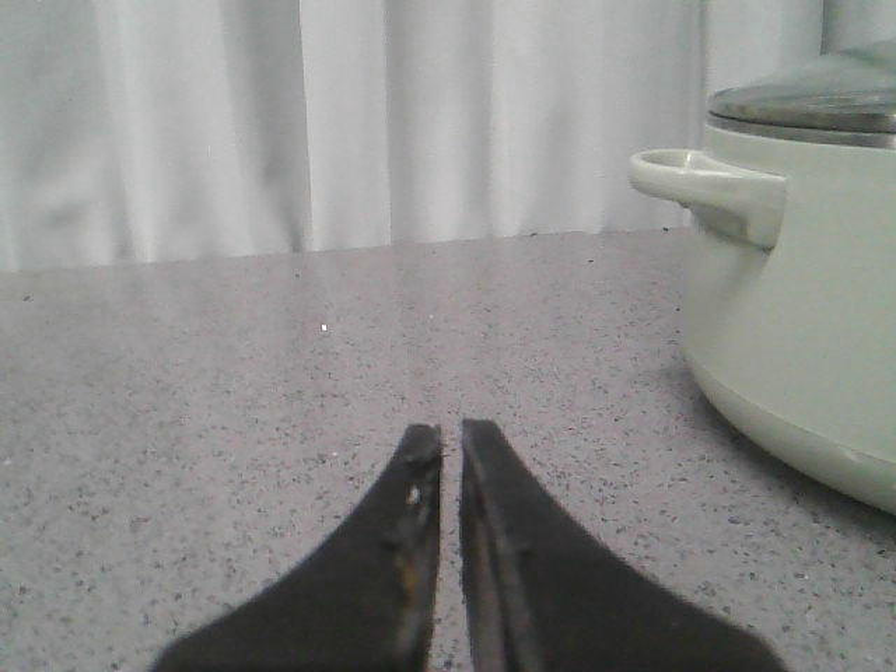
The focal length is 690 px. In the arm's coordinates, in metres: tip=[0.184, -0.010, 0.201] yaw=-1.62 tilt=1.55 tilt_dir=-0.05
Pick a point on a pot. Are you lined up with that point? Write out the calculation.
Pot: at (805, 294)
Spot straight below the gripper: below the image
Offset right in the image ≈ 0.123 m
Offset up in the image ≈ 0.123 m
Image right, in the arm's axes = (cos(yaw), sin(yaw)) = (cos(-1.62), sin(-1.62)) = (-0.049, -0.999)
Image up, in the arm's axes = (-sin(yaw), cos(yaw)) = (0.999, -0.049)
Move = offset right * image right + offset up * image up = 0.123 * (-0.049, -0.999) + 0.123 * (0.999, -0.049) = (0.117, -0.129) m
Target = tip + move = (0.184, -0.010) + (0.117, -0.129) = (0.301, -0.139) m
Distance to move = sqrt(0.117^2 + (-0.129)^2) = 0.174 m
Lined up (within 0.02 m)? 0.174 >= 0.02, so no
